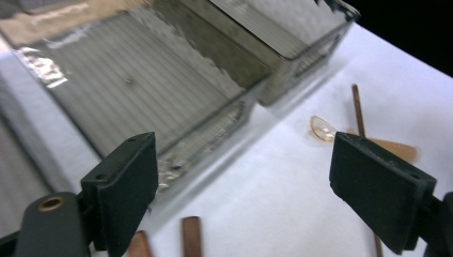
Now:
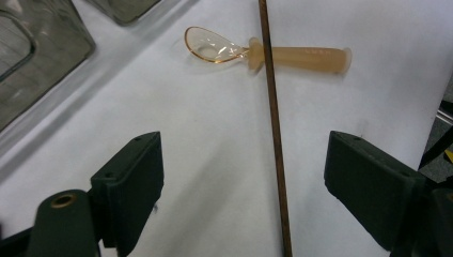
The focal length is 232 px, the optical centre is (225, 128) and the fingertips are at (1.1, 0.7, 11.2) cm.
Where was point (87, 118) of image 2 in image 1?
[245, 163]
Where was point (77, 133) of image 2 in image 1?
[239, 172]
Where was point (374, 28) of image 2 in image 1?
[433, 133]
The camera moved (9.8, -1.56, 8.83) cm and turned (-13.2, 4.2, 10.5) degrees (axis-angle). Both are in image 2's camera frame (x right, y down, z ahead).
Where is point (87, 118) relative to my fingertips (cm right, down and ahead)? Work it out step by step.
In image 1: (245, 163)
Lens distortion: small
Corrected for the turn = (245, 163) rotated by (13.2, -4.2, -10.5) degrees = (229, 107)
Shift in x = 229 − 87 = 142 px
Pixels from centre = 229 − 225 = 4 px
Depth = (focal length × move right − pixels from centre × move ahead) ÷ shift = (232 × 9.8 − 4 × 8.83) ÷ 142 = (2273.6 − 35.32) ÷ 142 = 2238.28 ÷ 142 = 15.8 cm
Right of the camera = (x − centre x) × depth ÷ focal length = (87 − 225) × 15.8 ÷ 232 = -9.4 cm
Down from the camera = (y − centre y) × depth ÷ focal length = (118 − 128) × 15.8 ÷ 232 = -0.7 cm
Offset = (right, down, depth) − fingertips = (-9.4, -0.7, 15.8) − (1.1, 0.7, 11.2) = (-10.5, -1.4, 4.6) cm
Would closing now pinch that exact spot? no
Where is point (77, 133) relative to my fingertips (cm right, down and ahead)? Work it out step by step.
In image 1: (239, 172)
Lens distortion: small
Corrected for the turn = (239, 172) rotated by (13.2, -4.2, -10.5) degrees = (225, 117)
Shift in x = 225 − 77 = 148 px
Pixels from centre = 225 − 225 = 0 px
Depth = (focal length × move right − pixels from centre × move ahead) ÷ shift = (232 × 9.8 − 0 × 8.83) ÷ 148 = (2273.6 − 0) ÷ 148 = 2273.6 ÷ 148 = 15.4 cm
Right of the camera = (x − centre x) × depth ÷ focal length = (77 − 225) × 15.4 ÷ 232 = -9.8 cm
Down from the camera = (y − centre y) × depth ÷ focal length = (133 − 128) × 15.4 ÷ 232 = 0.3 cm
Offset = (right, down, depth) − fingertips = (-9.8, 0.3, 15.4) − (1.1, 0.7, 11.2) = (-10.9, -0.4, 4.2) cm
Would closing now pinch that exact spot? no
